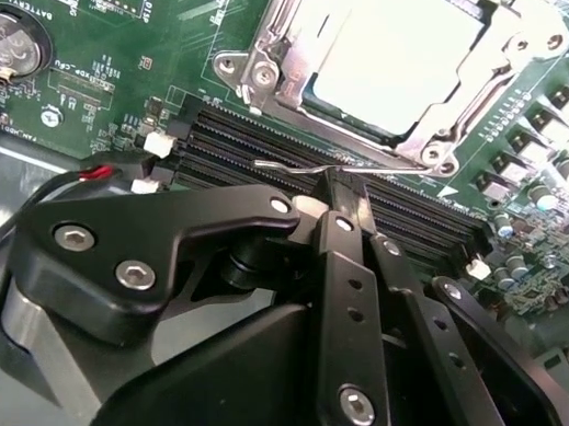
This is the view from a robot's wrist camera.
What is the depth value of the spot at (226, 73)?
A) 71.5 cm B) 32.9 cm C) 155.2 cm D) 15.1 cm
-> D
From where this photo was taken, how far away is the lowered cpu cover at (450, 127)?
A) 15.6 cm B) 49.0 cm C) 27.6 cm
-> A
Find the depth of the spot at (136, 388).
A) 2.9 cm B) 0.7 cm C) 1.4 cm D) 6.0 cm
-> D
